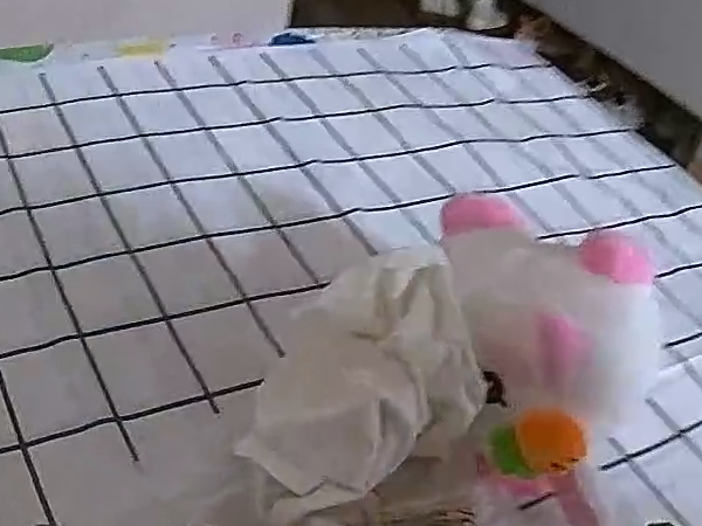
estimated width of the white cloth at column 373, row 381	8.5 cm
direct distance the white cloth at column 373, row 381–the white plush toy at column 562, row 323	6.9 cm
